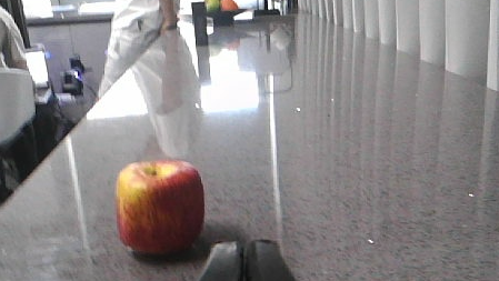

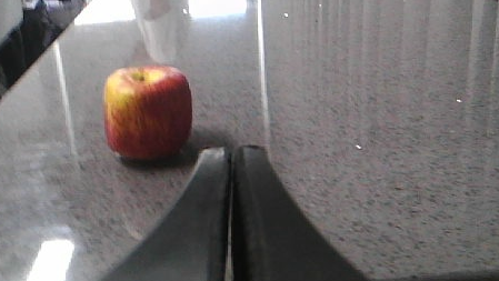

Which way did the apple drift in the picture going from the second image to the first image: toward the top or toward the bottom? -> Toward the bottom.
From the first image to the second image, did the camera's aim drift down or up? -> Down.
